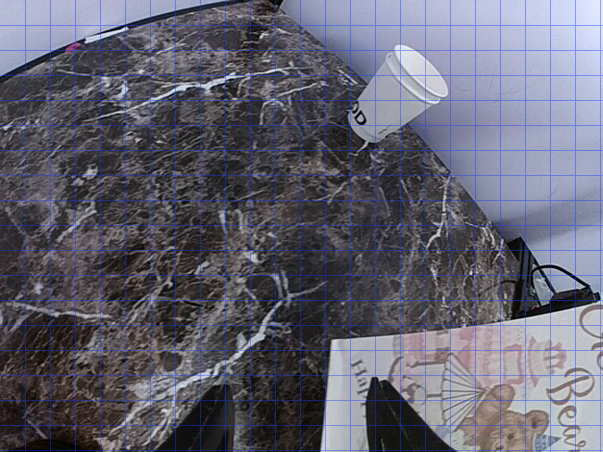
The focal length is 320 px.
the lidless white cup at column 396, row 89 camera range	348mm
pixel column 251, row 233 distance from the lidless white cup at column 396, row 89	239mm
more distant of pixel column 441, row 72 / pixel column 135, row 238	Pixel column 441, row 72
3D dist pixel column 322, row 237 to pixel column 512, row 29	466mm
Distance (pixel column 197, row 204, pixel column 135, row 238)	65mm
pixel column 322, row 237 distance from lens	329mm
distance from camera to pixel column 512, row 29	372mm
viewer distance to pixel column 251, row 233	294mm
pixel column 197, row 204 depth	280mm
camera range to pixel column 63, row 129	243mm
